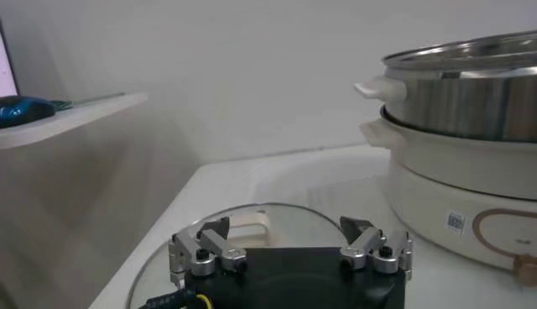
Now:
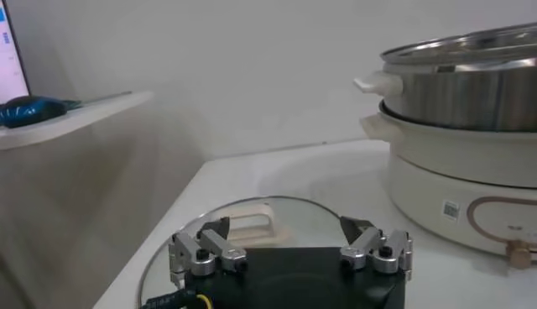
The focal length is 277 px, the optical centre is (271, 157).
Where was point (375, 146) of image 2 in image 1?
[376, 153]
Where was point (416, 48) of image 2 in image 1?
[418, 53]
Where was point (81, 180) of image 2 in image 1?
[72, 182]
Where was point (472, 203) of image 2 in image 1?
[479, 215]
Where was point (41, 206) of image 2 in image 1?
[30, 209]
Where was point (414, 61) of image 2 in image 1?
[418, 67]
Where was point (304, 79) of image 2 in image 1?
[303, 83]
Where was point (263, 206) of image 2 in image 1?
[259, 214]
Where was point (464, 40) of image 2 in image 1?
[467, 46]
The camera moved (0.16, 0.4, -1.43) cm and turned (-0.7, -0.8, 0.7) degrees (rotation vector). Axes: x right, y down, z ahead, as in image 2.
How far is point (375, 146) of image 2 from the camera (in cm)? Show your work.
In image 1: (376, 153)
Lens distortion: small
Corrected for the turn = (376, 153) rotated by (0.7, 0.8, -0.7) degrees = (380, 148)
Disparity in x = 380 − 375 = 5 px, too small to triangulate
Depth by eye ≈ 64.1 cm
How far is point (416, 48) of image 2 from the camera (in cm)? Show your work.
In image 1: (418, 53)
Lens distortion: small
Corrected for the turn = (418, 53) rotated by (0.7, 0.8, -0.7) degrees = (422, 46)
Disparity in x = 422 − 416 = 6 px, too small to triangulate
Depth by eye ≈ 42.6 cm
